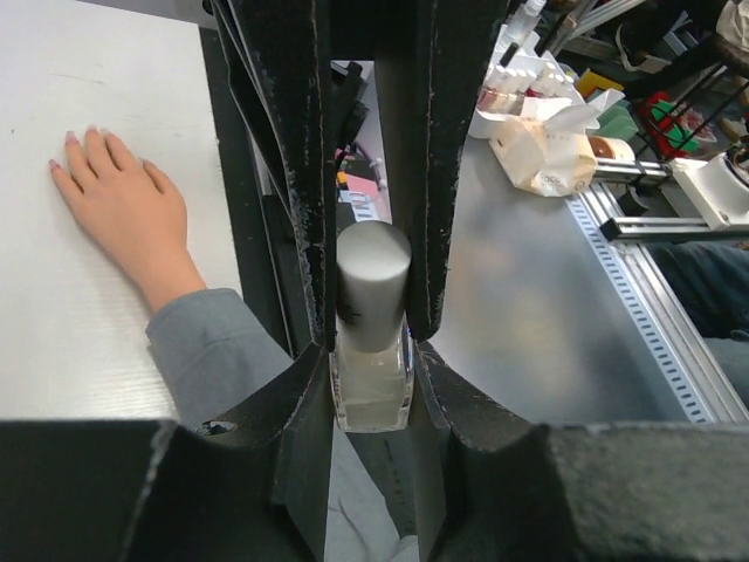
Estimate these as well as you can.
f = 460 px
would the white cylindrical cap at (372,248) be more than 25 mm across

no

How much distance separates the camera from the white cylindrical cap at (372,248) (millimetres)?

Somewhere near 97 mm.

